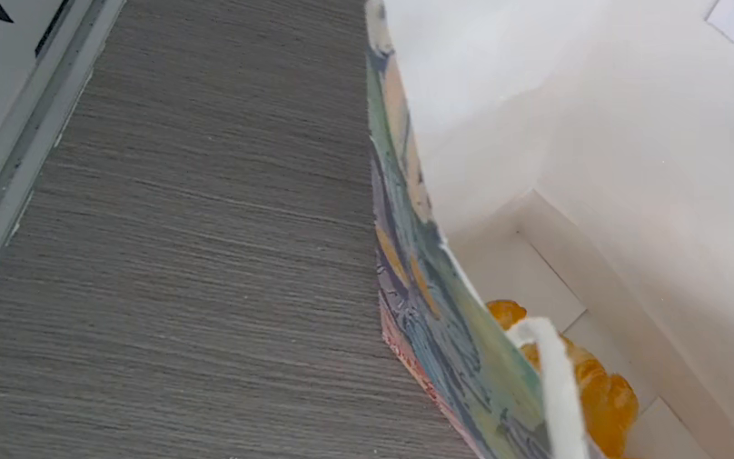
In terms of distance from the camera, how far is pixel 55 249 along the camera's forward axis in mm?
424

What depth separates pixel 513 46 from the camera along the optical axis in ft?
0.711

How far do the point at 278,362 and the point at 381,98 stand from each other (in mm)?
279

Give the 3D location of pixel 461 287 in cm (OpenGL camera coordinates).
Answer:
(1.9, -1.1, -12.1)

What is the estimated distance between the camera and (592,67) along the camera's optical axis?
24.4 cm

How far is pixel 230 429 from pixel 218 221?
12.0cm

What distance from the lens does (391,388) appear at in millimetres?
372

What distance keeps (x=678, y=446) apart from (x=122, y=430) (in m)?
0.313

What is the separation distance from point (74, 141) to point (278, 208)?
0.409ft

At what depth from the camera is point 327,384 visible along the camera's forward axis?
0.377 m

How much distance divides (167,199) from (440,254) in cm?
33.3

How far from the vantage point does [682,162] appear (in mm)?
232

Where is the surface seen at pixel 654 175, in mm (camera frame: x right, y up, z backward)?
(126, 24, -250)

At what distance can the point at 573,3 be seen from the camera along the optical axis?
0.213m

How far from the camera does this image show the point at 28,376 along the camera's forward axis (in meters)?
0.393

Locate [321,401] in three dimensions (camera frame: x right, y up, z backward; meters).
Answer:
(-0.022, -0.093, -0.373)

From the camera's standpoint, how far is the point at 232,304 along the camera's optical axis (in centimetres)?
40.2
